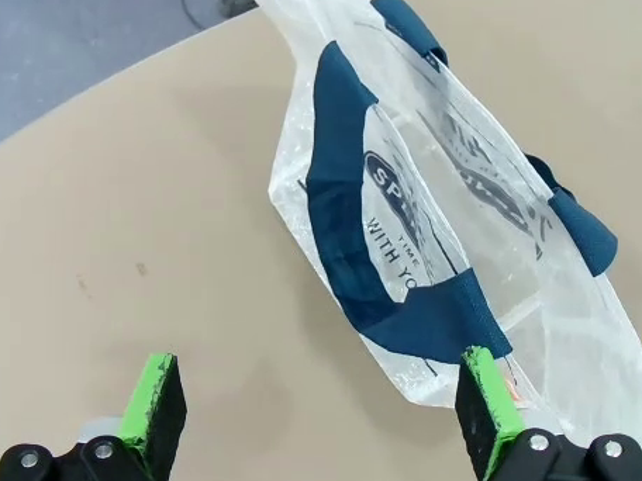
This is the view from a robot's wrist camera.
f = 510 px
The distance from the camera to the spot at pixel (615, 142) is fifty-two centimetres.
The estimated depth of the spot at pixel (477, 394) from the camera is twelve centimetres.
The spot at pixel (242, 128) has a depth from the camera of forty-eight centimetres.
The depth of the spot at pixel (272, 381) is forty-four centimetres.
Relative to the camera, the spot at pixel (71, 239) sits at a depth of forty-four centimetres.
